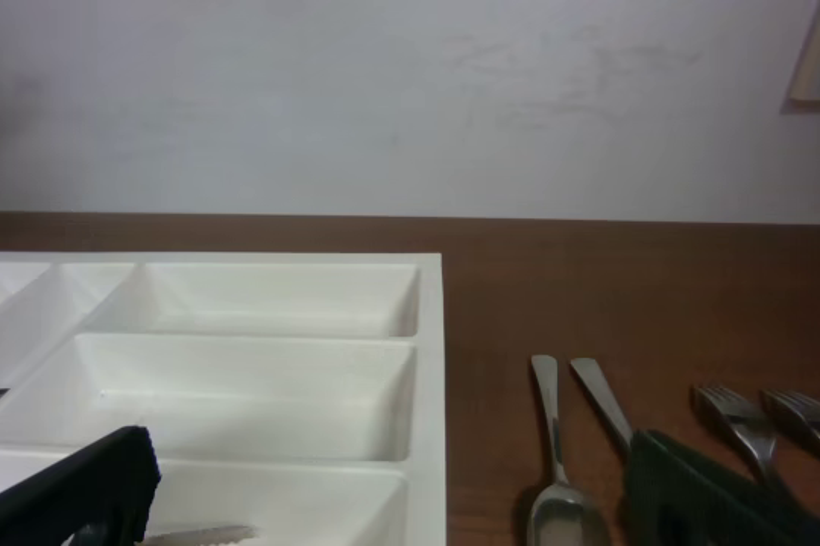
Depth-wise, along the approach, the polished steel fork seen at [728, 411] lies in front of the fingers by 17.5 centimetres.
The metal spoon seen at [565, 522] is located 21.3 centimetres from the end effector's fingertips.
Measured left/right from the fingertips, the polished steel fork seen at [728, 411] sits 21.7 centimetres right.
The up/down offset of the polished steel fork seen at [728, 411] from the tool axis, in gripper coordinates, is 13.9 centimetres down.
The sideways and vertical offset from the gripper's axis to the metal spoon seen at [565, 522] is 9.5 centimetres right and 15.7 centimetres down.
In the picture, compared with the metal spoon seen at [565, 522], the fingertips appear higher.
